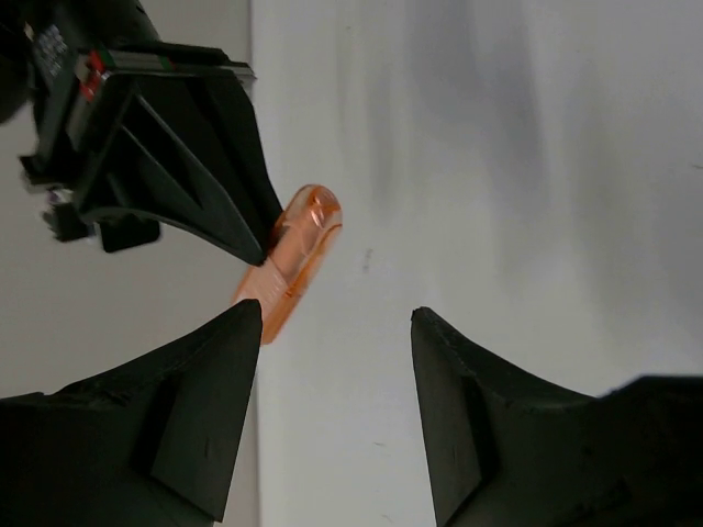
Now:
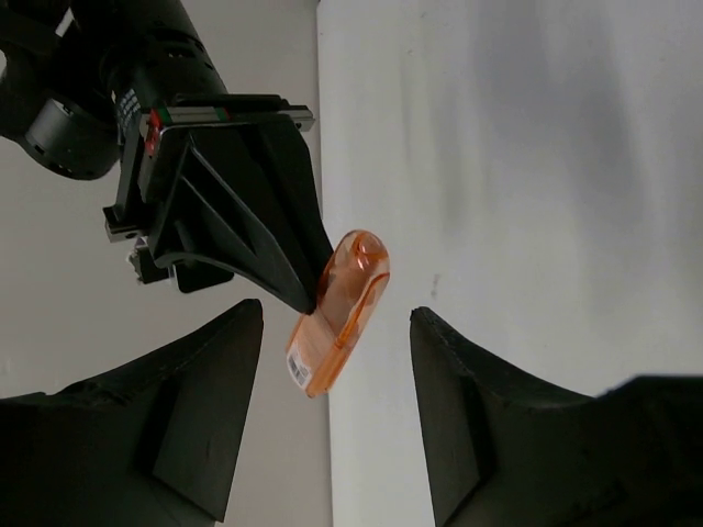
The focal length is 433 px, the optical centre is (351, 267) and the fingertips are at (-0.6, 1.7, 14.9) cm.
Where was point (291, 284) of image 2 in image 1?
[242, 237]
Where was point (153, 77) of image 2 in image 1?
[78, 15]
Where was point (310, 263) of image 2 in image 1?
[260, 217]
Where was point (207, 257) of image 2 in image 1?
[145, 211]
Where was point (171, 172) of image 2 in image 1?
[108, 121]
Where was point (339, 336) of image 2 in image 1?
[291, 285]
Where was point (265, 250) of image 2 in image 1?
[213, 205]
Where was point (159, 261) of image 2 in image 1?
[87, 217]
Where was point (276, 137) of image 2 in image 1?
[221, 92]
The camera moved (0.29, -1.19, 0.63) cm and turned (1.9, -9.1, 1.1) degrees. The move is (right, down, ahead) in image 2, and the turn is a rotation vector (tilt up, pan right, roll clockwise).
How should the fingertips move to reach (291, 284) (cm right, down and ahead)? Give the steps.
Same point in image 1: (242, 237)
Lens distortion: small
With the camera's turn undone = (242, 237) rotated by (-1.9, 9.1, -1.1) degrees = (313, 253)
Shift in y = 253 - 284 = -31 px
Pixels from centre = 253 - 267 = -14 px
Depth = (focal length · move down - pixels from centre · move ahead) / shift = (433 · (-1.19) - (-14) · 0.63) / (-31) = (-515.27 - (-8.82)) / (-31) = -506.45 / (-31) = 16.3 cm
Right of the camera = (x - centre x) · depth / focal length = (291 - 351) · 16.3 / 433 = -2.3 cm
Down from the camera = (y - centre y) · depth / focal length = (284 - 267) · 16.3 / 433 = 0.6 cm
From the fingertips = (right, down, depth) - fingertips = (-2.3, 0.6, 16.3) - (-0.6, 1.7, 14.9) = (-1.7, -1.1, 1.4) cm
Between the fingers? no
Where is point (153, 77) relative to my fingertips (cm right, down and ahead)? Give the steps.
Same point in image 1: (78, 15)
Lens distortion: small
With the camera's turn undone = (78, 15) rotated by (-1.9, 9.1, -1.1) degrees = (166, 57)
Shift in y = 57 - 77 = -20 px
Pixels from centre = 57 - 267 = -210 px
Depth = (focal length · move down - pixels from centre · move ahead) / shift = (433 · (-1.19) - (-210) · 0.63) / (-20) = (-515.27 - (-132.3)) / (-20) = -382.97 / (-20) = 19.1 cm
Right of the camera ≈ -8.9 cm
Down from the camera ≈ -8.5 cm
From the fingertips = (right, down, depth) - fingertips = (-8.9, -8.5, 19.1) - (-0.6, 1.7, 14.9) = (-8.3, -10.2, 4.2) cm
Between the fingers? no
